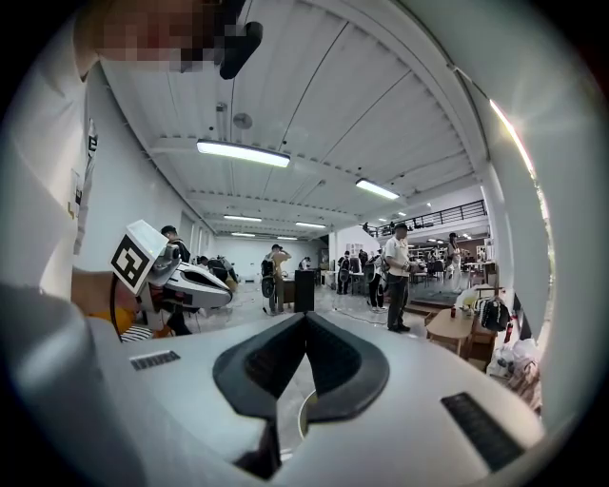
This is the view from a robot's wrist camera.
The standing man located at column 395, row 270 and point column 301, row 310 differ in depth, and the closer of them is the standing man located at column 395, row 270.
Depth comparison of point column 319, row 127 and point column 235, row 318: the farther is point column 235, row 318.
Along the camera's viewing axis, point column 376, row 122 is 1.41 metres out.
As the crow flies, the standing man located at column 395, row 270 to point column 175, row 202 is 4.83 metres.
Looking at point column 366, row 155 and point column 175, row 202, what sits nearer the lens is point column 366, row 155.
